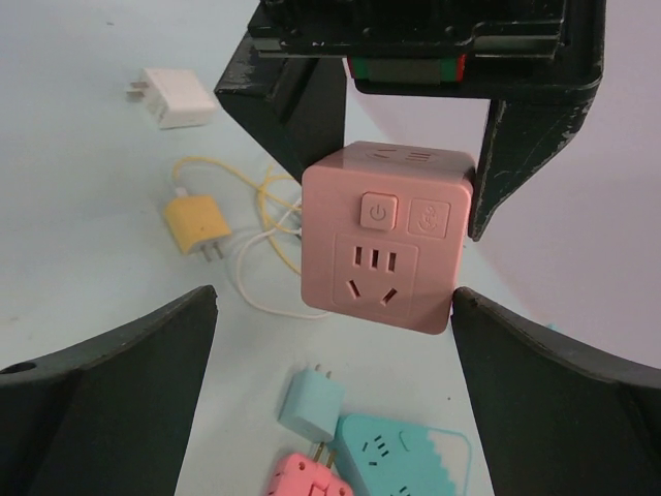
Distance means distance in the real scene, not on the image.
**Question:** Quick check: how far is point (286, 381) from point (306, 39)?
**Answer:** The distance from point (286, 381) to point (306, 39) is 11.4 inches.

**Question:** How far would I have to move to get from point (647, 236) to point (189, 380) in a straight line?
**Answer:** The 3D distance between point (647, 236) and point (189, 380) comes to 27.3 inches.

**Question:** Which one is closer up, point (189, 380) or point (162, 129)?
**Answer:** Between point (189, 380) and point (162, 129), the one closer to the camera is point (189, 380).

**Question:** For this image, determine the depth of point (254, 258).
**Answer:** In this image, the depth of point (254, 258) is roughly 15.2 inches.

**Question:** How far into the scene is point (306, 39), counting from the camera?
**Answer:** Measured from the camera, point (306, 39) is 4.1 inches away.

**Question:** Need depth of point (286, 381) from the camera.
**Answer:** Point (286, 381) appears at a camera distance of 13.4 inches.

**Question:** Which one is closer to the lens, point (305, 96) or point (647, 236), in this image?
**Answer:** Of the two, point (305, 96) and point (647, 236), the one nearest the camera is point (305, 96).

